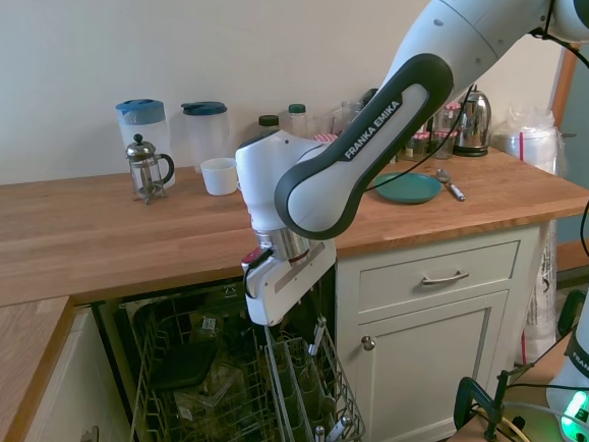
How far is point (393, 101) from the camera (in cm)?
44.5
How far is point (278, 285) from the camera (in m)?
0.594
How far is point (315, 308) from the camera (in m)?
0.680
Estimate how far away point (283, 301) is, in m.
0.598
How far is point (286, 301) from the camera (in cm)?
60.4
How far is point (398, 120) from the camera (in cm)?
45.0
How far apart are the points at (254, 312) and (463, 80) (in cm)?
40.9
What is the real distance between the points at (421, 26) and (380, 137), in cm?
14.0
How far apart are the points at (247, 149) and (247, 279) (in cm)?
17.9
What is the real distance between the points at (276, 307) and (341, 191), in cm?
22.0
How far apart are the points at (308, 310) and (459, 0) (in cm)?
49.7
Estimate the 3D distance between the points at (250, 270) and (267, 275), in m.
0.024
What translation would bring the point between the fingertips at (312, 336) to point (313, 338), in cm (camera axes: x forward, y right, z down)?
-1.7, 0.2, -0.2
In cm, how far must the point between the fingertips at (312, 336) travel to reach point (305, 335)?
2.0
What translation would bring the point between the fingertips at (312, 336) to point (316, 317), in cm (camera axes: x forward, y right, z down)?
-0.8, 0.7, -3.5
